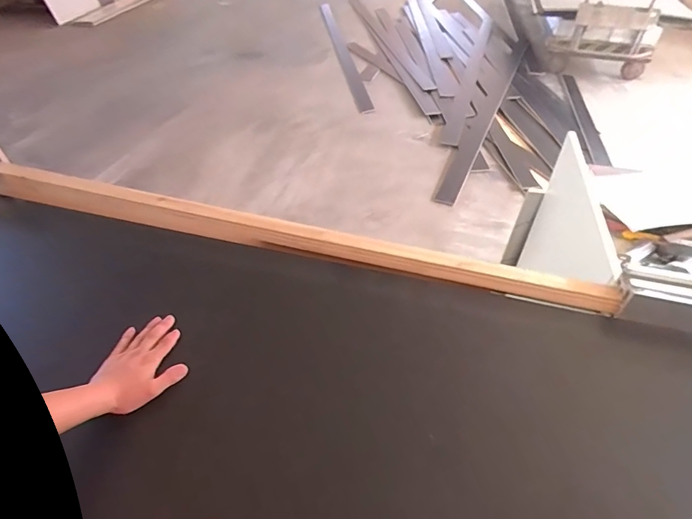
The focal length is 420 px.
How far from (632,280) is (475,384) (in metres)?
0.325

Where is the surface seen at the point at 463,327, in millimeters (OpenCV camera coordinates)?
(195, 113, 702)

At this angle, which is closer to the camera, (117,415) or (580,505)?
(580,505)

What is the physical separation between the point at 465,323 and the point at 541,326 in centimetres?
12.6

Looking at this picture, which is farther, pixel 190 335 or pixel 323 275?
pixel 323 275

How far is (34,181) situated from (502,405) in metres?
1.117

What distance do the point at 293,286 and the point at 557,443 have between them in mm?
492

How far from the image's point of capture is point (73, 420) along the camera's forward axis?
0.569 meters

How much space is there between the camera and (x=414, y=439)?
0.585 m

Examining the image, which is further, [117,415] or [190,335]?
[190,335]

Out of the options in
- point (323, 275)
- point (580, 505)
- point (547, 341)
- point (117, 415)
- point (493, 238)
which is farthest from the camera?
point (493, 238)

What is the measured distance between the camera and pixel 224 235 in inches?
35.06

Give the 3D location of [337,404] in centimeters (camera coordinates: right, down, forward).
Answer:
(-1.1, 20.4, 59.7)

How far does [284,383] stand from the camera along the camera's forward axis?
1.972ft

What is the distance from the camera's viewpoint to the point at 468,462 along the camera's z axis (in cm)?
56.9

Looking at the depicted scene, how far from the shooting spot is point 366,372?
1.957 ft

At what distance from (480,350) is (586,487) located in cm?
22.1

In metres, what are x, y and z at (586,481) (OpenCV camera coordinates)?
(0.318, 0.294, 0.556)

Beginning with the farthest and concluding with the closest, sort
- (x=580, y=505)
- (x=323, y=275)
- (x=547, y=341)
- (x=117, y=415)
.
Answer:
1. (x=323, y=275)
2. (x=547, y=341)
3. (x=117, y=415)
4. (x=580, y=505)

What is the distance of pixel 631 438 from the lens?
602mm

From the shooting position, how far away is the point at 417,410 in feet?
1.954

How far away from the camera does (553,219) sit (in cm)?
142.9

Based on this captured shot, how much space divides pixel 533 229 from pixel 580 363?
95.5cm
